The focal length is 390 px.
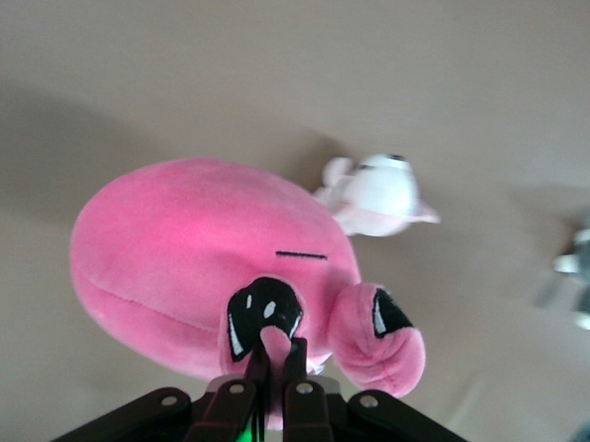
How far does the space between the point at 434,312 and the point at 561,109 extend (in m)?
0.450

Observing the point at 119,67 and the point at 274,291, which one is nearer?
the point at 274,291

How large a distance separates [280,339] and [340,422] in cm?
4.2

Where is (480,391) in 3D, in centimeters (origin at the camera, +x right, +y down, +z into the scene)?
(45.6, 42.1, 92.2)

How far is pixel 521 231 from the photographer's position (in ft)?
2.523

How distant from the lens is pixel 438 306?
783 millimetres

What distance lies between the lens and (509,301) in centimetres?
83.3

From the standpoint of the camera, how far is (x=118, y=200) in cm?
20.6

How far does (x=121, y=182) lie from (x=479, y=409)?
1052 millimetres

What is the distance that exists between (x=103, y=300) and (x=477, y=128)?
2.139 feet

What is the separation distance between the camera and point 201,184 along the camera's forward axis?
0.209 metres

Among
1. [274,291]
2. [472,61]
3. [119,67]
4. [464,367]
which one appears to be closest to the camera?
[274,291]

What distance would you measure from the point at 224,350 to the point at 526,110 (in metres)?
0.722

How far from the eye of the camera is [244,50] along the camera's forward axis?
1.714 ft

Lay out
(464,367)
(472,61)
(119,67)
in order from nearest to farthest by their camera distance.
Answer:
(119,67)
(472,61)
(464,367)

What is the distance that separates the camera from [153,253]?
191mm

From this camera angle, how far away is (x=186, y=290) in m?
0.187

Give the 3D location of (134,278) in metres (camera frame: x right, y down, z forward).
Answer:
(-0.078, 0.028, 0.189)

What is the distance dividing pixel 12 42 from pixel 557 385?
52.66 inches

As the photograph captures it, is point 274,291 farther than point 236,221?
No

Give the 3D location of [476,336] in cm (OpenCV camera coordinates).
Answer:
(40.7, 25.9, 84.5)

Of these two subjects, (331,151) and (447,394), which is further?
(447,394)

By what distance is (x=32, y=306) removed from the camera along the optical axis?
1.873ft
